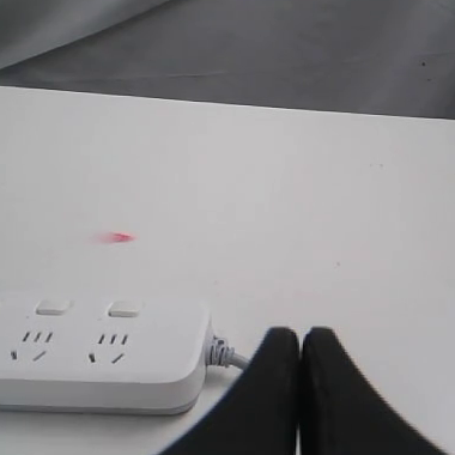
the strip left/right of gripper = left
